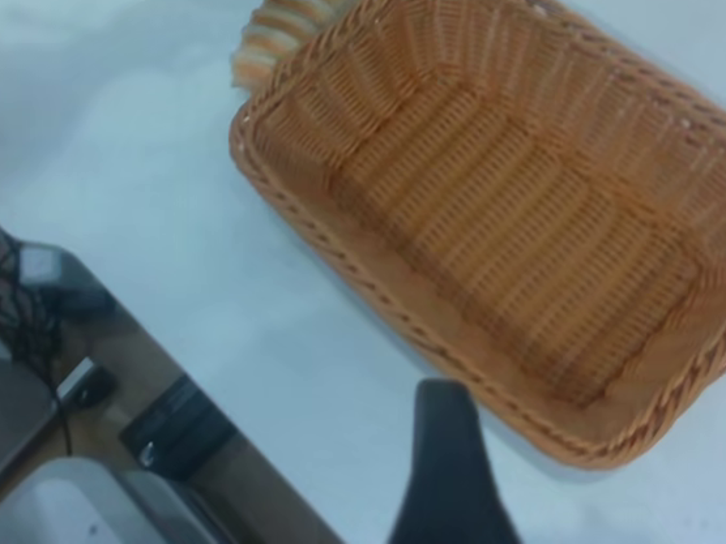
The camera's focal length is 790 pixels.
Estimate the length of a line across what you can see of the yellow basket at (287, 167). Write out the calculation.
Actual size: about 20.5 cm
Edges: (401, 334), (638, 57)
Size in the image = sqrt((638 - 401)^2 + (334 - 57)^2) = 365 px
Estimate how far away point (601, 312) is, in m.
0.470
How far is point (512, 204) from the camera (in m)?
0.504
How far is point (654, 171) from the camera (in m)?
0.468
